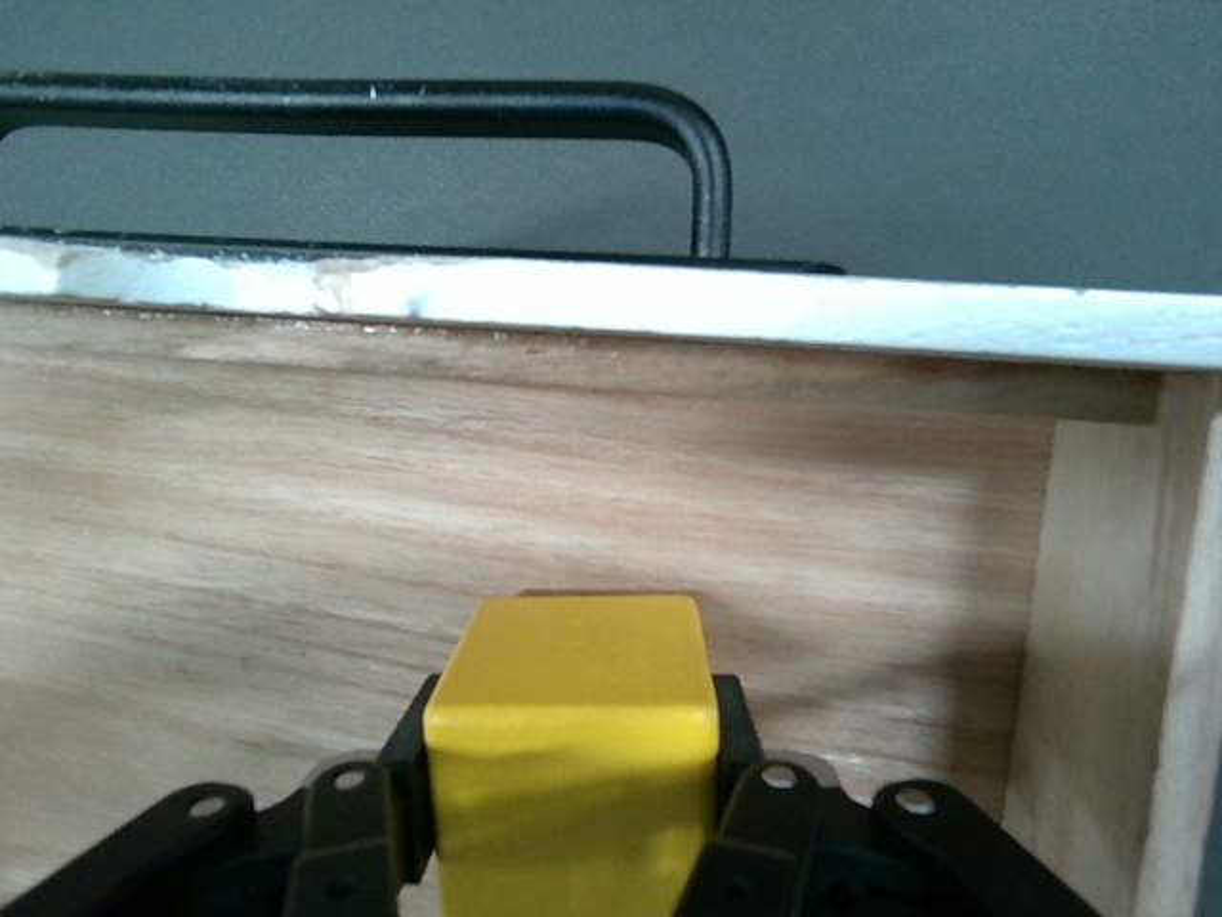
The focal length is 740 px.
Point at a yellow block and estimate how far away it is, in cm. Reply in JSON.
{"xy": [569, 717], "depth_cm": 11.9}
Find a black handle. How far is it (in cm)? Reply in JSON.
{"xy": [35, 100], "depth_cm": 14.4}
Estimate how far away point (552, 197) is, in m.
0.27
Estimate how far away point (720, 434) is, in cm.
16.5
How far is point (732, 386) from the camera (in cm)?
12.4
